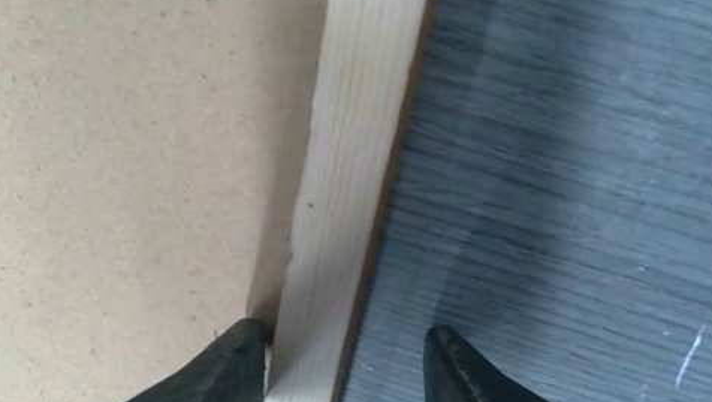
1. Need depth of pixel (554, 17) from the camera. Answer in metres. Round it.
Close to 0.11 m.
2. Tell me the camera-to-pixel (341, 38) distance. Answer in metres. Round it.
The camera is 0.11 m from pixel (341, 38).
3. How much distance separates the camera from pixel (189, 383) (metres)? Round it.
Roughly 0.10 m.
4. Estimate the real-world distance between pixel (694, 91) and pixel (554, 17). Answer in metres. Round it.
~0.03 m
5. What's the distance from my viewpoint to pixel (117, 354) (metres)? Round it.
Somewhere near 0.16 m.
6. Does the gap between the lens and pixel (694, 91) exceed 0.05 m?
yep
